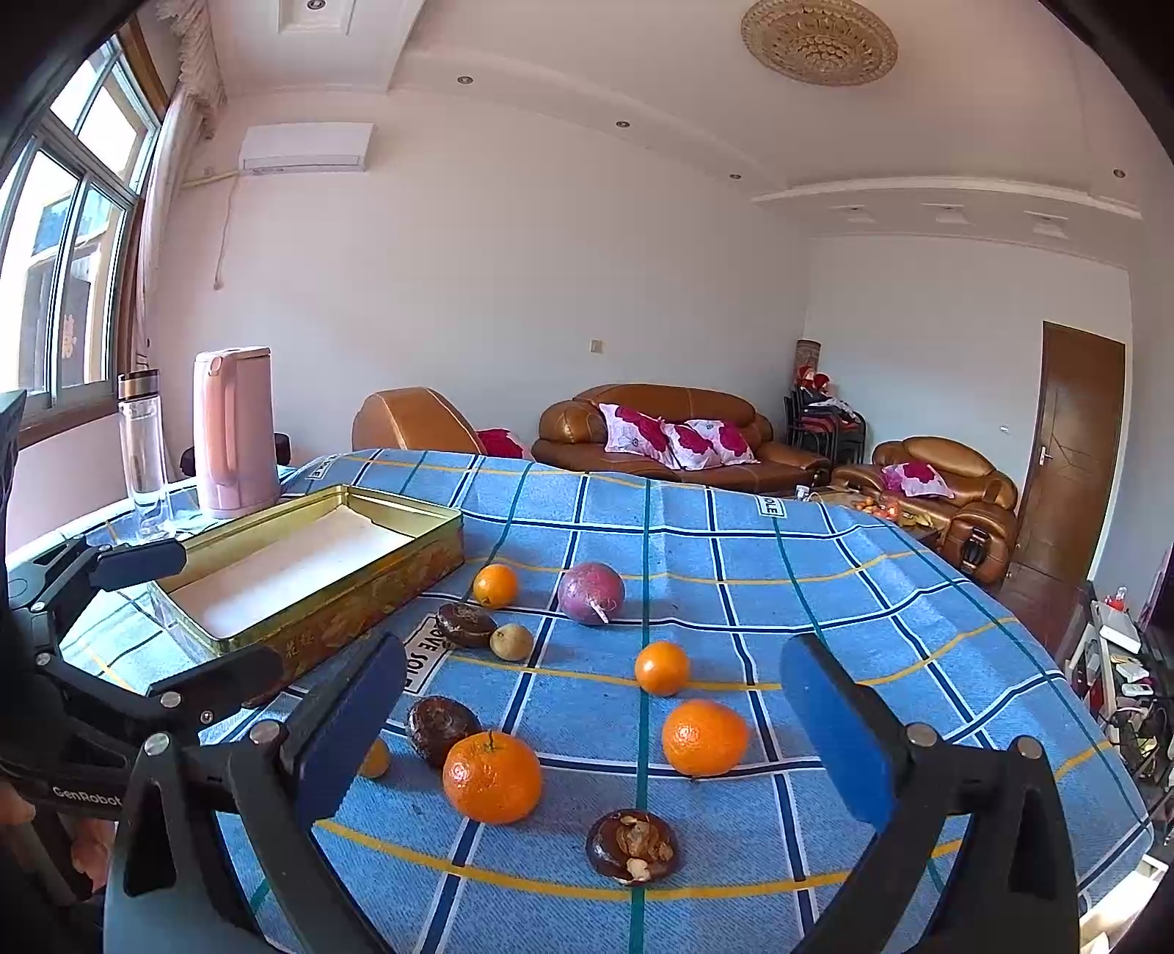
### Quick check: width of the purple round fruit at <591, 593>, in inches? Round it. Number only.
2

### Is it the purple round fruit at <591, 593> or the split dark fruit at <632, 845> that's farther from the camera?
purple round fruit

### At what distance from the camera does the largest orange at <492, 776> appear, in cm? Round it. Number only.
16

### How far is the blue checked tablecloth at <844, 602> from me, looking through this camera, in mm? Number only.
367

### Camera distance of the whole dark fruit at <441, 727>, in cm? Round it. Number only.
20

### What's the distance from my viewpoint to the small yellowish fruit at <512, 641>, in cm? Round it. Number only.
29

